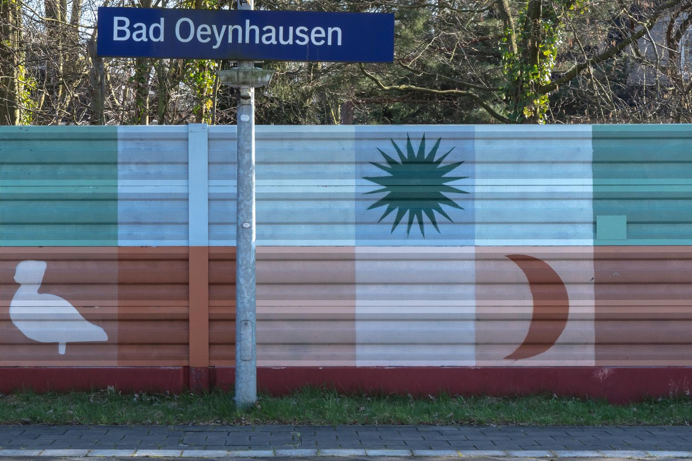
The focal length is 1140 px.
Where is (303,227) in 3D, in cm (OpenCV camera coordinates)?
(-39, -2, 1020)

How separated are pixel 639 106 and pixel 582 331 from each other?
372 inches

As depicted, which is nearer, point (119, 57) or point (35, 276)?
point (35, 276)

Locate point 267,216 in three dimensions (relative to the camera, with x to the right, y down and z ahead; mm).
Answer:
(-709, -120, 10169)

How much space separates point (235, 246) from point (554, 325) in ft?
9.63

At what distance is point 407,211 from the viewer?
10.3 m

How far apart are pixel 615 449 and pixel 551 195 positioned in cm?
316

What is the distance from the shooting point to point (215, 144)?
10.1 meters

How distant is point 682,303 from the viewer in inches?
411

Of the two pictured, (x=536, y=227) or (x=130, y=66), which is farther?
(x=130, y=66)

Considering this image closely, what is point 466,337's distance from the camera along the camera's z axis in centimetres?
1028

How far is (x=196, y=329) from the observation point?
1011 centimetres

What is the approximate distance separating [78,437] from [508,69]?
10055mm

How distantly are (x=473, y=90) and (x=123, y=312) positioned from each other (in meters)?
10.5

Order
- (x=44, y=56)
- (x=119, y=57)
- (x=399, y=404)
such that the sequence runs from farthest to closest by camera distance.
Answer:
(x=44, y=56) → (x=119, y=57) → (x=399, y=404)

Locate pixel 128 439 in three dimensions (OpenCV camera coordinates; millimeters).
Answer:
(-1560, 1496, 8006)

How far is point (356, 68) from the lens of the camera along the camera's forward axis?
65.5 ft

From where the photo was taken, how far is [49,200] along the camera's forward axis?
10074mm

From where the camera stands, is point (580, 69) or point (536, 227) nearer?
point (536, 227)

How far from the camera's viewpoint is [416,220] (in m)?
10.3

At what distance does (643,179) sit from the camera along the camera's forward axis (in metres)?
10.5

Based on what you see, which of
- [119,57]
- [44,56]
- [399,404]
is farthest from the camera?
[44,56]

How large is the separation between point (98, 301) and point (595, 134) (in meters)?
4.71
